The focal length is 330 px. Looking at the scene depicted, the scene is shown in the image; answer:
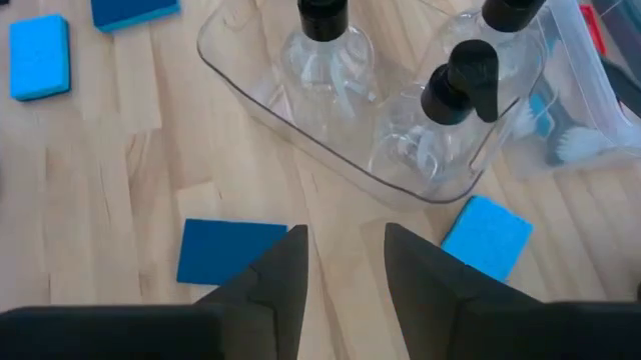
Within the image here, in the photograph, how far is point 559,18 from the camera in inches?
8.52

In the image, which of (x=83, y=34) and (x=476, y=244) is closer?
(x=476, y=244)

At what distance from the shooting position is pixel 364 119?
0.360 metres

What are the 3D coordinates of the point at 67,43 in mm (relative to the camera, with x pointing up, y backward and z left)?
(175, -403, 314)

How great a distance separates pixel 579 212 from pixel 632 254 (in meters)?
0.058

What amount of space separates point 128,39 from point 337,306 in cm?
40.4

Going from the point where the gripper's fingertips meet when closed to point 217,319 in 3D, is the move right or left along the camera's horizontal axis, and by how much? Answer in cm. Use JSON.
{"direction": "left", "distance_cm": 2.1}

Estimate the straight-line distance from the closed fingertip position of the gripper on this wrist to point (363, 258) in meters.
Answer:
0.225

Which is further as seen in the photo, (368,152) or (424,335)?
(368,152)

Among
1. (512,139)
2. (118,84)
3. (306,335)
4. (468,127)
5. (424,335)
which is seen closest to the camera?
(424,335)

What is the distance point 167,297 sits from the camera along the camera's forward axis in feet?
1.062

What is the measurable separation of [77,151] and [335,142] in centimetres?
29.4

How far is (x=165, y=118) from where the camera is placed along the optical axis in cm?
37.3

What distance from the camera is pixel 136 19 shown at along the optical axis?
15.80 inches

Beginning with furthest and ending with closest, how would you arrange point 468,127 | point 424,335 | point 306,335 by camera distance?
1. point 306,335
2. point 468,127
3. point 424,335

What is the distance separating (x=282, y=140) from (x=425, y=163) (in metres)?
0.176

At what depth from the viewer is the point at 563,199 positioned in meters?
0.328

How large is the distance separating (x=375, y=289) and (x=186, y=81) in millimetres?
316

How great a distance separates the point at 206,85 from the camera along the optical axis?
381mm

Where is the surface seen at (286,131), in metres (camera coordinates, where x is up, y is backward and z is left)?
(0.056, -0.358, 0.034)

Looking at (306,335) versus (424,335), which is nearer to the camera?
(424,335)

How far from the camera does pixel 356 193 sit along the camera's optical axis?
1.117ft

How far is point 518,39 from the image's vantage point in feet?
0.701

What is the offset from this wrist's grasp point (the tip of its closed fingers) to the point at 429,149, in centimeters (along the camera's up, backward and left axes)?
(4.1, -11.1, -6.5)

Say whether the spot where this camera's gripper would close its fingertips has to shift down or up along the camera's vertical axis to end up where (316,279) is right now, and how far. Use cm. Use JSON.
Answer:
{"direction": "down", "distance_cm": 7.8}

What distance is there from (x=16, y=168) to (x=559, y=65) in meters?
0.542

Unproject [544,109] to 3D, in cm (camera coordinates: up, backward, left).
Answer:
(7.0, -31.0, -21.9)
